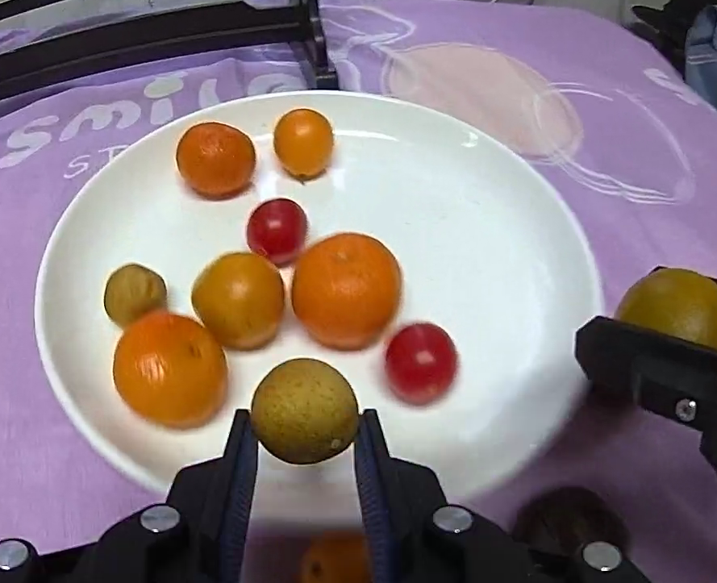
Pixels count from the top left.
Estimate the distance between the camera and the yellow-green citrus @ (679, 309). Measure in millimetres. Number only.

110

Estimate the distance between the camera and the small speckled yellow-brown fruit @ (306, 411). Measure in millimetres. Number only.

104

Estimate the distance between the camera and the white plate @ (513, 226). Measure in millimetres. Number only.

257

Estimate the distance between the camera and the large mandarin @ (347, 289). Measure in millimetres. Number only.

187

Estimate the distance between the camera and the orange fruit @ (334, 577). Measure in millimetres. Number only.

128

